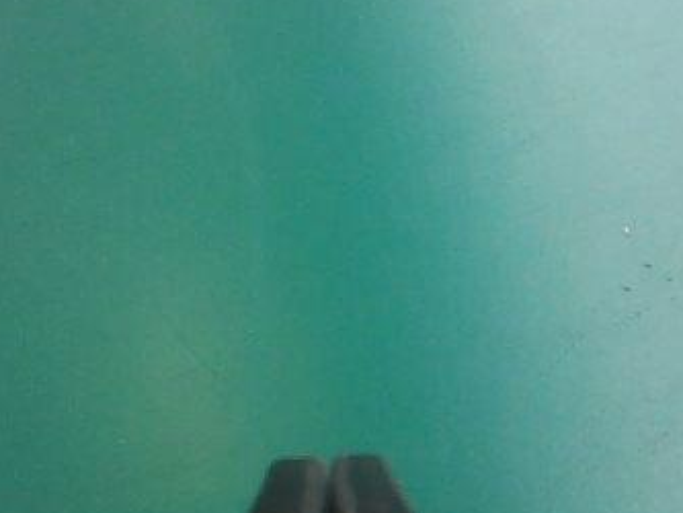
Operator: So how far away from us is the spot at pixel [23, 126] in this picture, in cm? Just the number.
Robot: 58.4
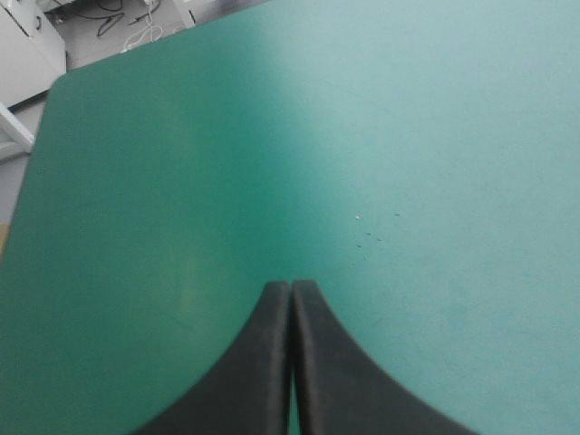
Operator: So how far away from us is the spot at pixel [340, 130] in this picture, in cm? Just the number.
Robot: 45.3
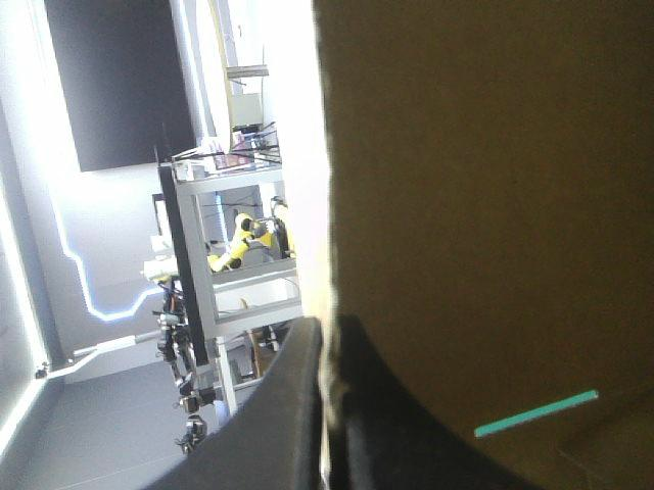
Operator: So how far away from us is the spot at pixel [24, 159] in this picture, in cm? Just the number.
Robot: 479.3
